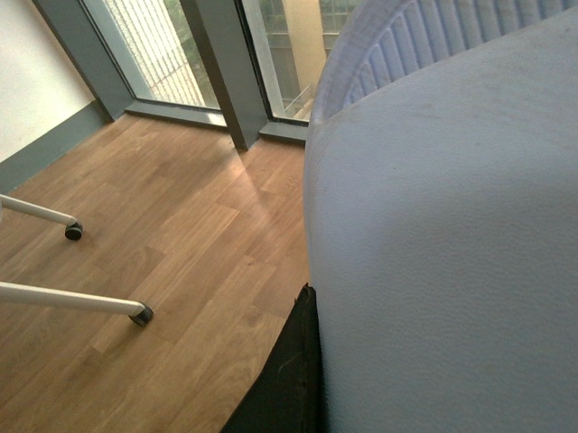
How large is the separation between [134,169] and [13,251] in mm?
464

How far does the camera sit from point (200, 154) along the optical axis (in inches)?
51.12

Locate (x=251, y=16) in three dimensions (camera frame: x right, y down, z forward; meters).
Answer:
(-0.102, -0.577, 1.005)

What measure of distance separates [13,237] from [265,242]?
90.3 cm

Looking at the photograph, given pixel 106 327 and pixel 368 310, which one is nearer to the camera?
pixel 368 310

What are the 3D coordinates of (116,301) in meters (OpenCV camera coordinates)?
(-0.361, 0.169, 0.754)

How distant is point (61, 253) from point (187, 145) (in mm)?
564

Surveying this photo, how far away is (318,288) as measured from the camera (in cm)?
7.7

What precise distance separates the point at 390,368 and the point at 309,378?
15 millimetres

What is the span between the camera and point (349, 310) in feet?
0.230

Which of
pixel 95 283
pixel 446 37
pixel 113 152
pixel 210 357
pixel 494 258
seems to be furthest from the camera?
pixel 113 152

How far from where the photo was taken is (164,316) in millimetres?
853

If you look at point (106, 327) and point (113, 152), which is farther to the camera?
point (113, 152)

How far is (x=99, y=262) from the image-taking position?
1.039 meters

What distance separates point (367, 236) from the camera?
0.071 metres

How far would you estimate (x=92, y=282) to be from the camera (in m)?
0.988

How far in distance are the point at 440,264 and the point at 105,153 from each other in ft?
5.303

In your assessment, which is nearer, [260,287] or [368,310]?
[368,310]

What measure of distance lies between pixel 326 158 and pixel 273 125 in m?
1.184

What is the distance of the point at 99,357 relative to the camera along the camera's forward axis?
81.8cm

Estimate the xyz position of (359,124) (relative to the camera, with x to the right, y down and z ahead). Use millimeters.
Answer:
(17, -23, 84)

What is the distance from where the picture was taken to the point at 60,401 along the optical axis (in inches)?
30.19

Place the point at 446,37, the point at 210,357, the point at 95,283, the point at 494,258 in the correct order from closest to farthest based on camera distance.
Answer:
the point at 494,258 → the point at 446,37 → the point at 210,357 → the point at 95,283
